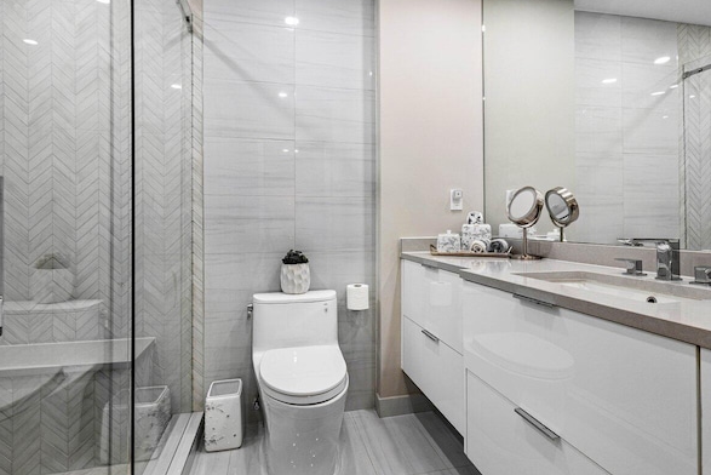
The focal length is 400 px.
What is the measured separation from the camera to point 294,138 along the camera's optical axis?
87.3 inches

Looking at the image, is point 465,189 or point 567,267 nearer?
point 567,267

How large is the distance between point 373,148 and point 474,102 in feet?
2.19

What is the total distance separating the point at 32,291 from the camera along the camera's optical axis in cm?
80

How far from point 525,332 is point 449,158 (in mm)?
1394

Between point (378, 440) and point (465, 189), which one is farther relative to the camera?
point (465, 189)

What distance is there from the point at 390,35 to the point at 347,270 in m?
1.35

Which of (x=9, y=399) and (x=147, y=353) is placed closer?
(x=9, y=399)

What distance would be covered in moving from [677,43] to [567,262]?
88cm

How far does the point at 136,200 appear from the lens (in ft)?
4.28

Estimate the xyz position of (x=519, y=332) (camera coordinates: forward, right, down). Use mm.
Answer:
(1161, 481, 279)

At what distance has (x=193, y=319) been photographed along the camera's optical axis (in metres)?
2.12

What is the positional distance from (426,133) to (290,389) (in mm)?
1539

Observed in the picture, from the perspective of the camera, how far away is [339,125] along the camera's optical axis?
7.43 feet

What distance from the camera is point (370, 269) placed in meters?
2.32

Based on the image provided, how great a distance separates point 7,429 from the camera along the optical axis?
0.74 metres

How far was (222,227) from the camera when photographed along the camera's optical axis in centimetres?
215

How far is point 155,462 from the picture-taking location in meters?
1.60

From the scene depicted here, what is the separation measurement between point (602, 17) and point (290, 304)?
1.88m

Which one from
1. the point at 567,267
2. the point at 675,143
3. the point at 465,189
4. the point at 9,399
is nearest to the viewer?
the point at 9,399

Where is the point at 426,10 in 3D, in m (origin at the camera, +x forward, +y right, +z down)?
(2.25, 0.41, -1.31)

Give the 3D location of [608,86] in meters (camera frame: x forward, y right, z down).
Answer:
(1.57, 1.02, -0.61)

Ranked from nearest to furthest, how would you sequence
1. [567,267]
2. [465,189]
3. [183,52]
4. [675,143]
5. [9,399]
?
1. [9,399]
2. [675,143]
3. [567,267]
4. [183,52]
5. [465,189]
